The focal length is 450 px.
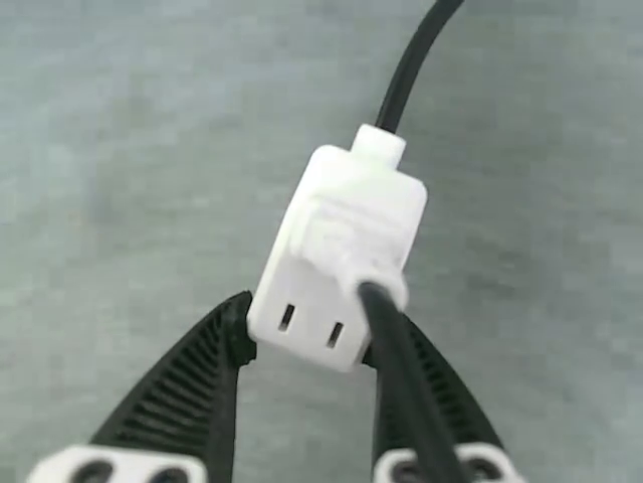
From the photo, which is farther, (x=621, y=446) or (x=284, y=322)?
(x=621, y=446)

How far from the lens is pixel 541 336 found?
19.0 cm

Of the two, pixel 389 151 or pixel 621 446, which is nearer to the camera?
pixel 389 151

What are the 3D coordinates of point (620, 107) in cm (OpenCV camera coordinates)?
(11.4, -5.3, 17.8)

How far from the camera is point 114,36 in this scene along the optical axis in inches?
6.78

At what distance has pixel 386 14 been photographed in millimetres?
173

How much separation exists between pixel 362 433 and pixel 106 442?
133 millimetres

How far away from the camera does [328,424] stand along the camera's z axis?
7.48 inches

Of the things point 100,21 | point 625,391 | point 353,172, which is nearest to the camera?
point 353,172

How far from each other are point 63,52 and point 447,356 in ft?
0.634

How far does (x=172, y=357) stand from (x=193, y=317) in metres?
0.089

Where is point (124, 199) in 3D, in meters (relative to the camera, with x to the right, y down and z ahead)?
(-0.082, -0.017, 0.180)

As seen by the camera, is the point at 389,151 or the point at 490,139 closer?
the point at 389,151

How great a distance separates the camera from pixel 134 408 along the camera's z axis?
0.085m

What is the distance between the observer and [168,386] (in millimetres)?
91

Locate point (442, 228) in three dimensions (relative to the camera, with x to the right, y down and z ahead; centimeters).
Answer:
(4.5, -0.5, 18.3)

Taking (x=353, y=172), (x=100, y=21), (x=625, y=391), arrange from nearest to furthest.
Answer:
(x=353, y=172) → (x=100, y=21) → (x=625, y=391)

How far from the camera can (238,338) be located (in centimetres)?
11.3

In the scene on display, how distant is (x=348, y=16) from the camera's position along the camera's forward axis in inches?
6.79

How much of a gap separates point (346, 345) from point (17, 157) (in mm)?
153

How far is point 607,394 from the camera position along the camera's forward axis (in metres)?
0.193

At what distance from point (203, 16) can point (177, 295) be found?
0.356ft

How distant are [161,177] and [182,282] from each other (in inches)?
1.67
